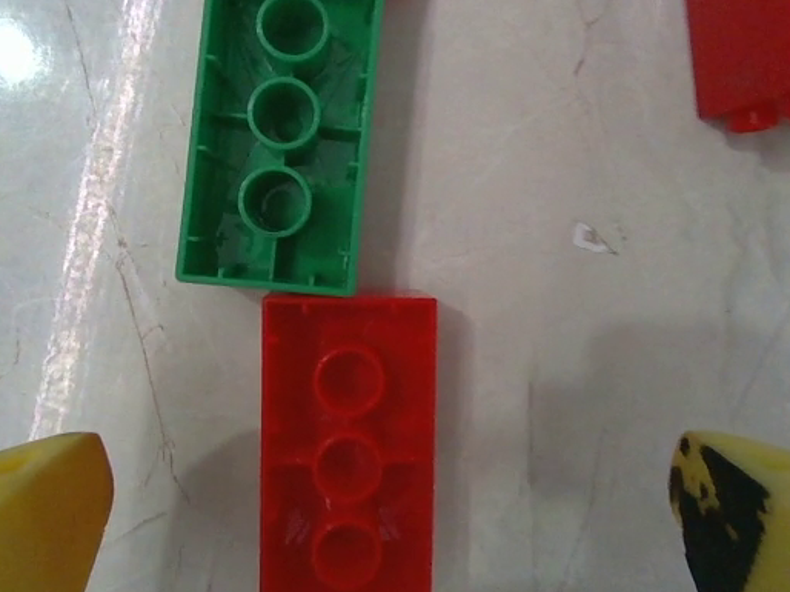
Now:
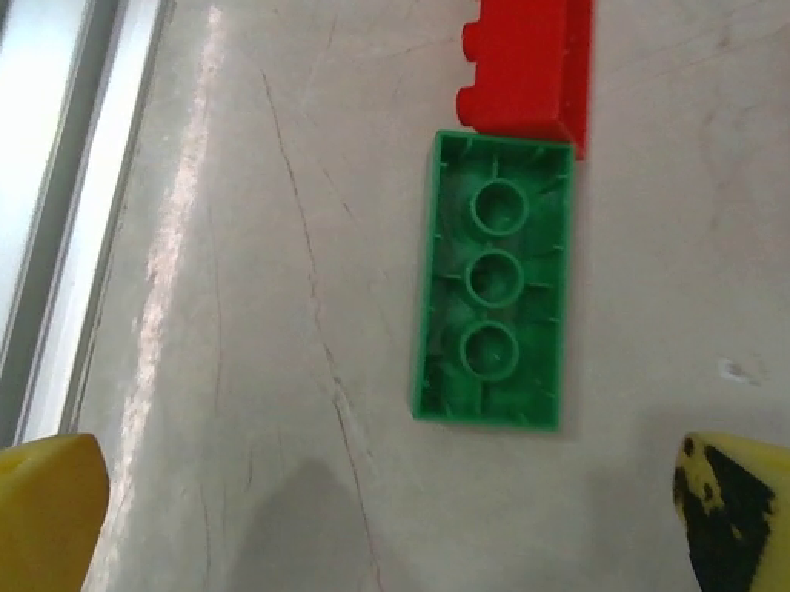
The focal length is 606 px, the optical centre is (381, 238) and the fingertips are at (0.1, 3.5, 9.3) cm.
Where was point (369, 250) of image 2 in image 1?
[159, 88]
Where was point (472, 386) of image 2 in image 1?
[267, 245]
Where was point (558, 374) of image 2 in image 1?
[355, 229]
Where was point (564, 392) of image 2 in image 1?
[374, 254]
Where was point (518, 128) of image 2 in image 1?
out of view
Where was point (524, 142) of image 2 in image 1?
out of view
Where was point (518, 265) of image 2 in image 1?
[313, 97]
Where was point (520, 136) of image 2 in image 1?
out of view
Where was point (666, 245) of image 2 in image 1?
[520, 92]
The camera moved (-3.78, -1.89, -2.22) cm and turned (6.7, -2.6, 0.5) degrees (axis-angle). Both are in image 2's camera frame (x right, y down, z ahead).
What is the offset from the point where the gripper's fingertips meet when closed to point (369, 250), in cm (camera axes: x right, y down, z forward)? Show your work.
In image 1: (159, 88)
Lens distortion: small
With the camera's turn undone = (159, 88) rotated by (-6.7, 2.6, -0.5) degrees = (193, 165)
Shift in x = 193 - 369 = -176 px
Pixels from centre = 193 - 381 = -188 px
Depth = (focal length · move right - pixels from centre · move ahead) / shift = (606 · (-3.78) - (-188) · (-2.22)) / (-176) = (-2290.68 - 417.36) / (-176) = -2708.04 / (-176) = 15.4 cm
Right of the camera = (x - centre x) · depth / focal length = (369 - 381) · 15.4 / 606 = -0.3 cm
Down from the camera = (y - centre y) · depth / focal length = (250 - 238) · 15.4 / 606 = 0.3 cm
Offset = (right, down, depth) - fingertips = (-0.3, 0.3, 15.4) - (0.1, 3.5, 9.3) = (-0.4, -3.2, 6.1) cm
Would the fingertips close on that exact spot? no
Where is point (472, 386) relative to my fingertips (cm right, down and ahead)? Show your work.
In image 1: (267, 245)
Lens distortion: small
With the camera's turn undone = (267, 245) rotated by (-6.7, 2.6, -0.5) degrees = (295, 317)
Shift in x = 295 - 472 = -177 px
Pixels from centre = 295 - 381 = -86 px
Depth = (focal length · move right - pixels from centre · move ahead) / shift = (606 · (-3.78) - (-86) · (-2.22)) / (-177) = (-2290.68 - 190.92) / (-177) = -2481.6 / (-177) = 14.0 cm
Right of the camera = (x - centre x) · depth / focal length = (472 - 381) · 14.0 / 606 = 2.1 cm
Down from the camera = (y - centre y) · depth / focal length = (386 - 238) · 14.0 / 606 = 3.4 cm
Offset = (right, down, depth) - fingertips = (2.1, 3.4, 14.0) - (0.1, 3.5, 9.3) = (2.0, -0.1, 4.7) cm
Would the fingertips close on that exact spot? no
